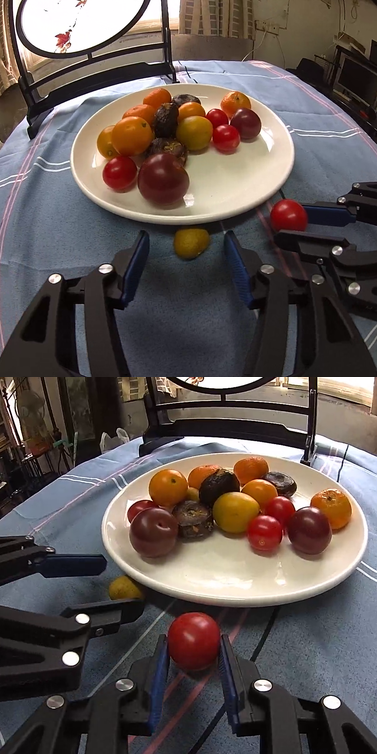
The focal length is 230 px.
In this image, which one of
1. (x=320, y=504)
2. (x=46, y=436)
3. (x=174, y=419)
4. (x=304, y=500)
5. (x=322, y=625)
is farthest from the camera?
(x=46, y=436)

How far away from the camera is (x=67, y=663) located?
77mm

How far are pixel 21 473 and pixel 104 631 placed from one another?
424.9 centimetres

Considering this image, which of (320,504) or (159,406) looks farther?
(159,406)

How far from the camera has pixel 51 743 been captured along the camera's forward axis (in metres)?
0.041

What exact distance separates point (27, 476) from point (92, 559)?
3.994 m

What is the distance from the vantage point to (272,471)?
25.2 cm

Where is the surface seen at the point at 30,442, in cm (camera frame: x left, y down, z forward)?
(197.0, -158.0, 208.9)

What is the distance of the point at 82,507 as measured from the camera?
29.0 cm

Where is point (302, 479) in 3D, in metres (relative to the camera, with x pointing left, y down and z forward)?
(-0.141, -0.110, 0.249)

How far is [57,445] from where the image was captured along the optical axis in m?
1.405

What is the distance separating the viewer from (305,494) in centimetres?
24.2

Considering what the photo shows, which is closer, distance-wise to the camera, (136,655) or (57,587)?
(136,655)

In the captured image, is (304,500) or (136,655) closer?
(136,655)

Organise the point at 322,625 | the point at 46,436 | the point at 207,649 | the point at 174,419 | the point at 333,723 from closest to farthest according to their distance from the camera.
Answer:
1. the point at 333,723
2. the point at 207,649
3. the point at 322,625
4. the point at 174,419
5. the point at 46,436

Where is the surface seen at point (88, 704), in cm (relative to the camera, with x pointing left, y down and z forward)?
(3.7, 4.9, 6.6)

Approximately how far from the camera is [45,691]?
0.237ft

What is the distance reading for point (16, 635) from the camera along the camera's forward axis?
0.083m

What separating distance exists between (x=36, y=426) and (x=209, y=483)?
269.6 centimetres

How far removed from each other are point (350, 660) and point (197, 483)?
213mm

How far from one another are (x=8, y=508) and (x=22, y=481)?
0.579m

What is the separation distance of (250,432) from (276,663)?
0.406m

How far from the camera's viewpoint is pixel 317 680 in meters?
0.107
